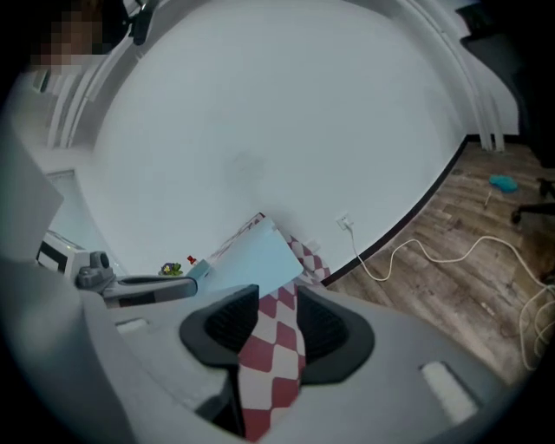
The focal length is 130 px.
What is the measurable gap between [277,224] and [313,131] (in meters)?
0.541

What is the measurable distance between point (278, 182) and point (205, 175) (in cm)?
42.4

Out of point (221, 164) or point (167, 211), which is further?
point (167, 211)

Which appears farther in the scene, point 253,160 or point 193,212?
point 193,212

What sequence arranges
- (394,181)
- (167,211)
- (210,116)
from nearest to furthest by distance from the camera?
(210,116), (394,181), (167,211)

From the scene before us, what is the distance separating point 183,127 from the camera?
56.9 cm

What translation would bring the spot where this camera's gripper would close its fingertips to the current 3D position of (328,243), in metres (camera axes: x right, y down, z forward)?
(0.318, 0.077, 0.680)

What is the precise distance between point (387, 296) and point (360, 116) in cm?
103.0

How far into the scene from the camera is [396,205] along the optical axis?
0.703m

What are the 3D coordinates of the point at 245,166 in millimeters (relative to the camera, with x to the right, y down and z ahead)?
(-174, -300, 650)

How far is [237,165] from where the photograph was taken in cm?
64.9

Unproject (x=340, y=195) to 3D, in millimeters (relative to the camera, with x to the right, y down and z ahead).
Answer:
(350, -153, 693)

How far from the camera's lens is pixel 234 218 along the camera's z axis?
74.1 cm

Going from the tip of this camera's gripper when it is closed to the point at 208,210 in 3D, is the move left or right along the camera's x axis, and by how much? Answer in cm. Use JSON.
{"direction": "left", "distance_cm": 41.4}

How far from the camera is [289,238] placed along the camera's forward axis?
28.62 inches

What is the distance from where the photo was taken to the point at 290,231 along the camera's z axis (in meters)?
0.763

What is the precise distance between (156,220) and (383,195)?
61.99 inches

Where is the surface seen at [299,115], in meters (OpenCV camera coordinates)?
(0.108, -0.552, 0.562)

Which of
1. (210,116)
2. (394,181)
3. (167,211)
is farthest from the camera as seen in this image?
(167,211)

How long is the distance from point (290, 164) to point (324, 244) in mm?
520

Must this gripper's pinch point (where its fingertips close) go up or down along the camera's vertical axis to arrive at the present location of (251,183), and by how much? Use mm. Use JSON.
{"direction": "up", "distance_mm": 264}

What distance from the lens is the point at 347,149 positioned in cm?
61.1

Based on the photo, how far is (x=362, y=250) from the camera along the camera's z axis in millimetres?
806

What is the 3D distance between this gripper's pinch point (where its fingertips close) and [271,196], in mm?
625

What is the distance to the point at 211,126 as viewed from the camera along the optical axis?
1.895 feet

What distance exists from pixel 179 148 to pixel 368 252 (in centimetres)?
140.1
